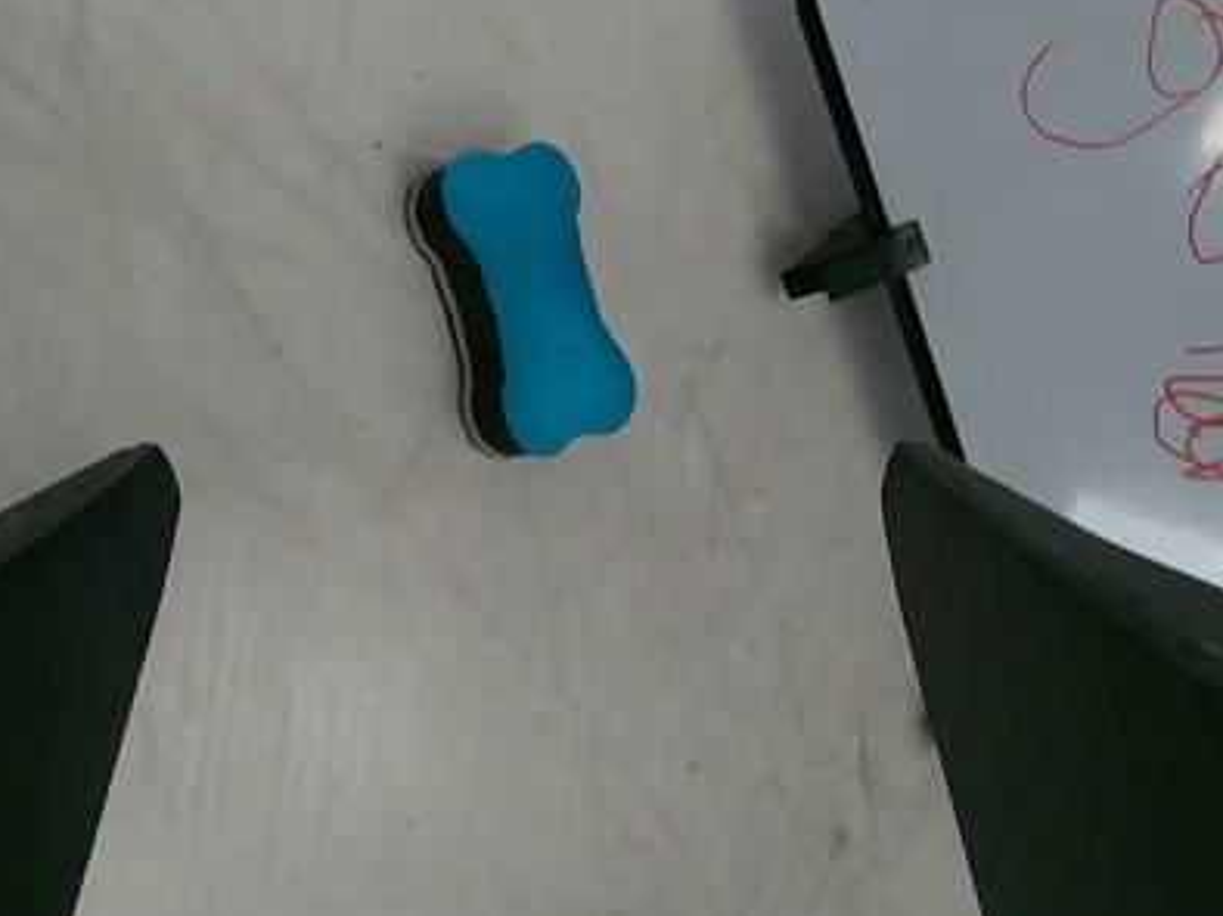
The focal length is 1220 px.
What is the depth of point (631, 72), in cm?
34.1
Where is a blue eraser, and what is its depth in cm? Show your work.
Pixel: (547, 377)
Opposite edges: (479, 153), (563, 449)
Size in pixels = sqrt((563 - 479)**2 + (449 - 153)**2) = 308 px
Real size ~ 7.2 cm
Depth = focal length * real size / size in pixels = 1220 * 7.2 / 308 = 28.5 cm
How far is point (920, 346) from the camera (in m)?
0.35
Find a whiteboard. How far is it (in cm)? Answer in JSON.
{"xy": [1184, 72], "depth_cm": 34.7}
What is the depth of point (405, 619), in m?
0.28
